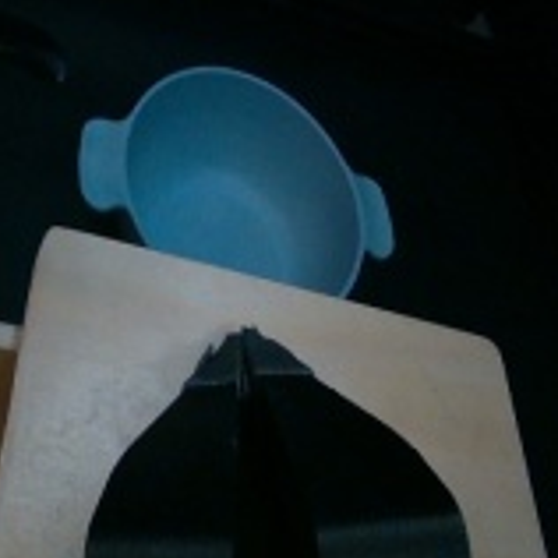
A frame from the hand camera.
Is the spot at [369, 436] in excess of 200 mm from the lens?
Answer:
no
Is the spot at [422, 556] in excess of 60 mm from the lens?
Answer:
yes
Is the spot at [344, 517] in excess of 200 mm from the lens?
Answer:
no
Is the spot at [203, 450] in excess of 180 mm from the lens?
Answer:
no
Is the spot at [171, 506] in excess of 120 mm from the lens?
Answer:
no
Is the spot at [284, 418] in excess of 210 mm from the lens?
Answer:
no
